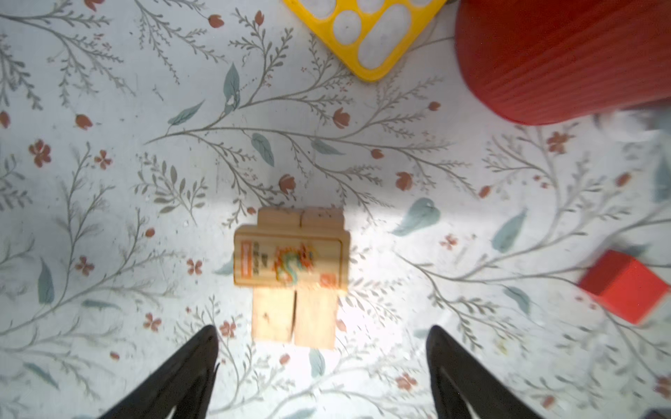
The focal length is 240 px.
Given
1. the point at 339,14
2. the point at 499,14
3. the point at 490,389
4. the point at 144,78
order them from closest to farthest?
the point at 490,389, the point at 499,14, the point at 339,14, the point at 144,78

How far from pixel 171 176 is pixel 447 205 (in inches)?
7.41

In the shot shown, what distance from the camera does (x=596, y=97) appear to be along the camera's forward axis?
9.9cm

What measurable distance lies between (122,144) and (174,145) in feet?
0.120

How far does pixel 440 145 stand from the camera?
151 mm

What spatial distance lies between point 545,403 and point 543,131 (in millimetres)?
180

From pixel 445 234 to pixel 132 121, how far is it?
0.730 feet

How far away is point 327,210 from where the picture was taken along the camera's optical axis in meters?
0.151

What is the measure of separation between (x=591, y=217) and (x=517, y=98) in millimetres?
97

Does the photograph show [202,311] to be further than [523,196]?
Yes

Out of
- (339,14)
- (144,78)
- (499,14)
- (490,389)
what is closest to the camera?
(490,389)

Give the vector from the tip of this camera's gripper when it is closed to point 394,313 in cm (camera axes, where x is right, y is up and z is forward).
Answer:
(5.1, -2.2, 7.2)

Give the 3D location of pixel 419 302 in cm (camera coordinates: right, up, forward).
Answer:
(6.7, -6.5, 16.4)

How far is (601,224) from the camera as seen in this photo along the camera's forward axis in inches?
5.99

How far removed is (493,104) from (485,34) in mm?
38

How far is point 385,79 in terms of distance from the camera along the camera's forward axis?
14.7cm

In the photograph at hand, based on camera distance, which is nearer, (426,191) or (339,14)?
(339,14)

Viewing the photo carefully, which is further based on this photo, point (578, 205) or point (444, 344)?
point (578, 205)

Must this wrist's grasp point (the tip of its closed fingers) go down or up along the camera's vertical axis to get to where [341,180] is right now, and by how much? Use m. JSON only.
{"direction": "up", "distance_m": 0.065}

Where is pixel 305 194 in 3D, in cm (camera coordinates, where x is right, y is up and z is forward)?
(-1.2, 0.6, 15.9)

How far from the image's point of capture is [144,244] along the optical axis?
169 millimetres

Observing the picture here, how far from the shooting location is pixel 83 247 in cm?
17.1

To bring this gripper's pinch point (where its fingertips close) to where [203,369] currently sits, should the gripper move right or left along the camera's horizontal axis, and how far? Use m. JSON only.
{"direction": "left", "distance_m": 0.039}

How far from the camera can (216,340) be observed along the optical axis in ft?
0.290

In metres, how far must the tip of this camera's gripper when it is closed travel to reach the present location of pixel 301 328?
0.049

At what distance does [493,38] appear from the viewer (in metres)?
0.115

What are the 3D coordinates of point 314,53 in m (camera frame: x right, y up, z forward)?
(-0.006, 0.089, 0.148)
